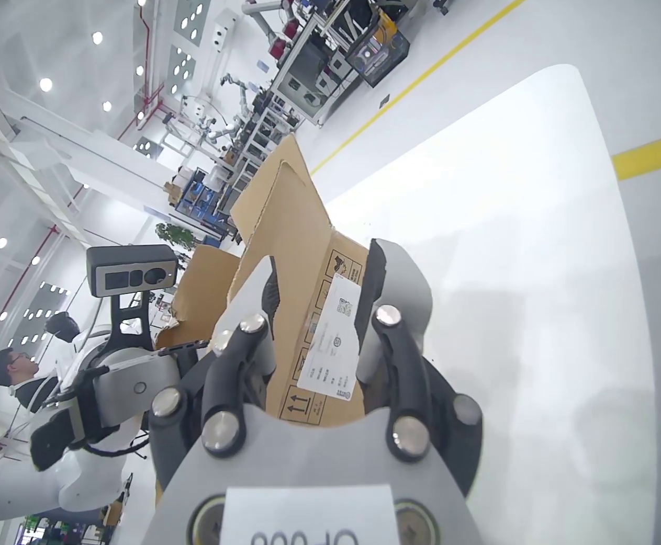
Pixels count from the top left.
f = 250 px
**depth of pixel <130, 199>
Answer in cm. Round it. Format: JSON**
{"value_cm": 550}

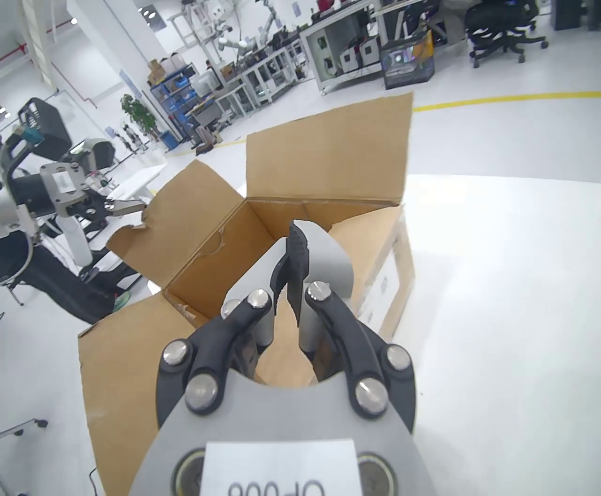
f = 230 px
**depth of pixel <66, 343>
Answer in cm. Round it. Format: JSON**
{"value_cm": 183}

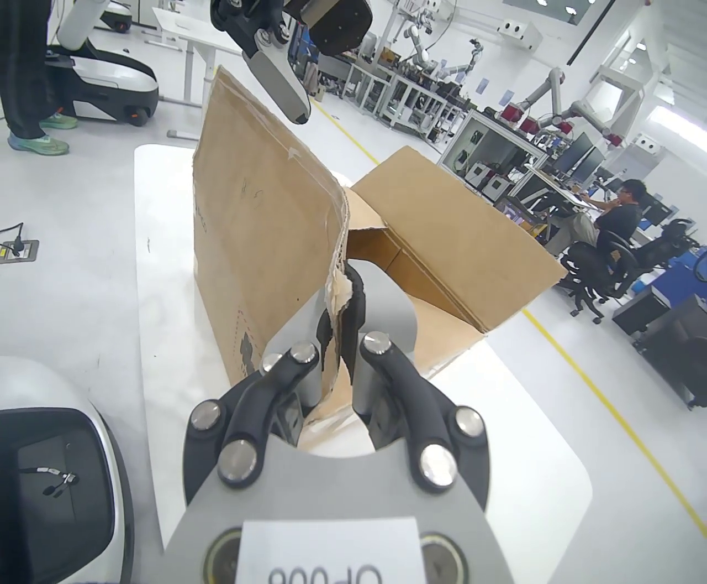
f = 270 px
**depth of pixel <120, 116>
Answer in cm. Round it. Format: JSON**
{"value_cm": 156}

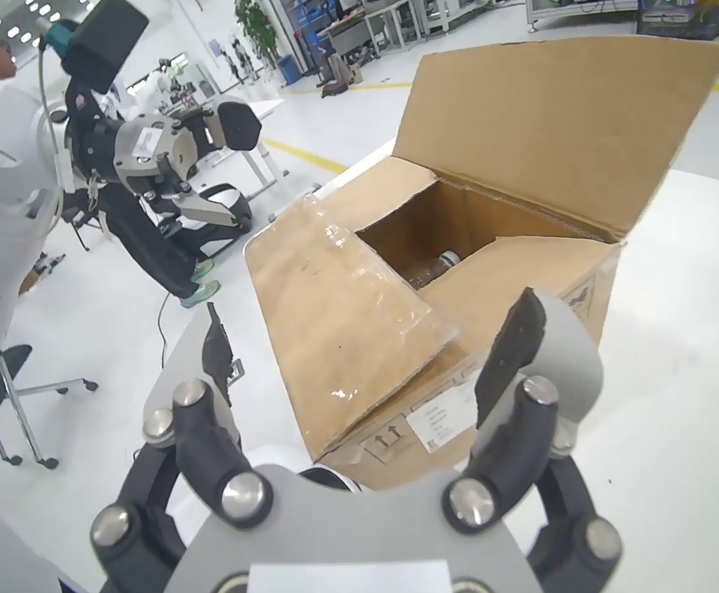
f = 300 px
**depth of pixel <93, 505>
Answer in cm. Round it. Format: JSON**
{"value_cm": 120}

